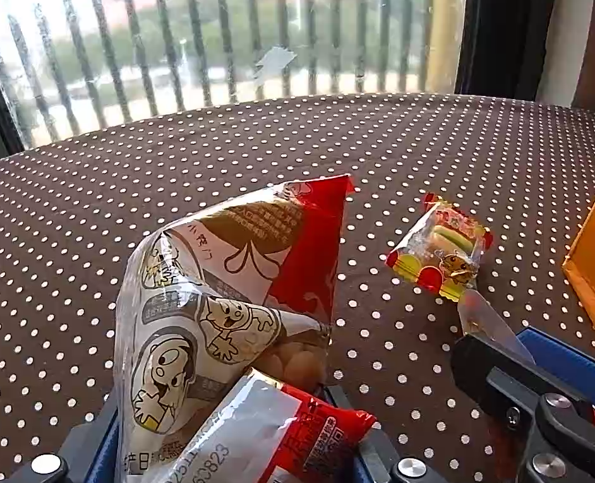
how much farther is the spot at pixel [17, 194] compared to the spot at pixel [94, 304]
Answer in a sentence. Answer: The spot at pixel [17, 194] is 7.3 centimeters farther back.
Which is closer to where the photo was taken from, the spot at pixel [447, 417] or the spot at pixel [486, 254]? Tell me briefly. Answer: Closer: the spot at pixel [447, 417]
Camera-to-spot at pixel [484, 83] range? Answer in a sentence. Answer: I'd estimate 53.7 centimeters.
How far into the scene is the spot at pixel [501, 115], counting from the camera? Tell me briefly. Answer: Approximately 31.5 centimeters.
Could you estimate how far the spot at pixel [242, 321] is from the camera? Tell me briefly. Answer: Around 8.7 centimeters.
What's the straight distance from the spot at pixel [484, 83] over to the spot at pixel [486, 254]? Tell me briefly. Answer: 47.8 centimeters
How far off is the spot at pixel [94, 304] from the spot at pixel [17, 194]? Answer in a sentence. Answer: The distance is about 14.8 centimeters.
